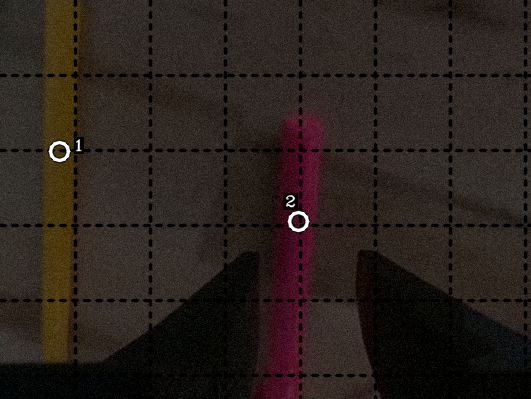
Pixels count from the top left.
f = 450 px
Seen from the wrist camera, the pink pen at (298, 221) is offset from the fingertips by 0.4 cm to the left.
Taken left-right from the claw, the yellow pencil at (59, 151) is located 6.0 cm to the left.
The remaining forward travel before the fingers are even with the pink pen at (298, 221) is 0.7 cm.
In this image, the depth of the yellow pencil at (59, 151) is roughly 10.5 cm.
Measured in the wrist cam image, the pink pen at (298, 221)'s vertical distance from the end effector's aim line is 1.0 cm up.
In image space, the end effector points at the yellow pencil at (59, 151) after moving up.
